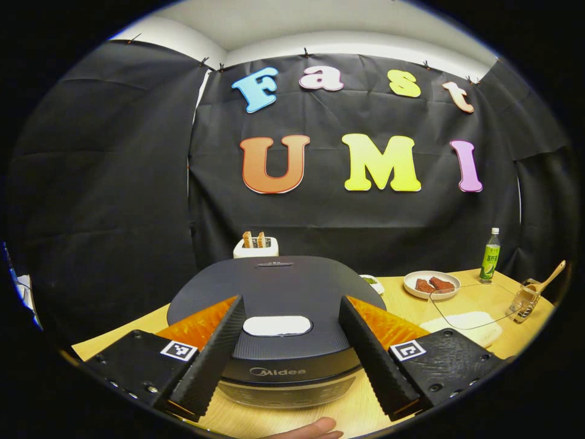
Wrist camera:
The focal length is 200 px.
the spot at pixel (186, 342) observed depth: 0.07 meters
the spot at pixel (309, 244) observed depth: 0.80 meters
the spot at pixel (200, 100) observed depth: 0.81 meters
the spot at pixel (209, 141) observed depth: 0.82 meters
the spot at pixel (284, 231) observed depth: 0.81 meters
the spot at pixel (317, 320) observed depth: 0.14 meters
